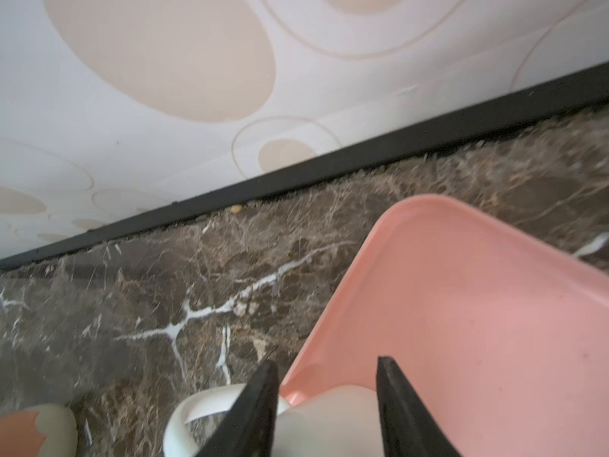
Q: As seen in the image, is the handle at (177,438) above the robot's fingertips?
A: no
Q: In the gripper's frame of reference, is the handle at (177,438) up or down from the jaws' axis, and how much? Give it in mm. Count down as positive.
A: 41
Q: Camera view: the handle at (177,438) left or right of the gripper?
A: left
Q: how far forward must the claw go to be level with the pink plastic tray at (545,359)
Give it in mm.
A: 18
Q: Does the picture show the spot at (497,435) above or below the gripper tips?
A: below
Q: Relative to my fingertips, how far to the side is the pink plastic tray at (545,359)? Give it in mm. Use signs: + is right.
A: 104
